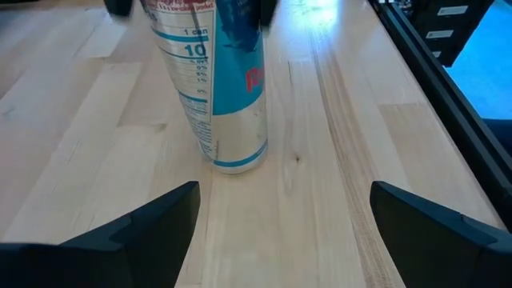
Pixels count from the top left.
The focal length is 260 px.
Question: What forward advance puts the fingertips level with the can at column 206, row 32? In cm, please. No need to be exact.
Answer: 2 cm more.

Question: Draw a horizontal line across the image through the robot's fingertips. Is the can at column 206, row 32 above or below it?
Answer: The can at column 206, row 32 appears above the robot's fingertips in the image.

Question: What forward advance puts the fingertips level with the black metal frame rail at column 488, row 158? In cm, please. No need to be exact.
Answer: 7 cm more.

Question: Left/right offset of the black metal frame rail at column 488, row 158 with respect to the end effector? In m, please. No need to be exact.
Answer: I'd say 0.15 m right.

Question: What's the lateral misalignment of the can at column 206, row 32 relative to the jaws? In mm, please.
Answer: 32 mm left.

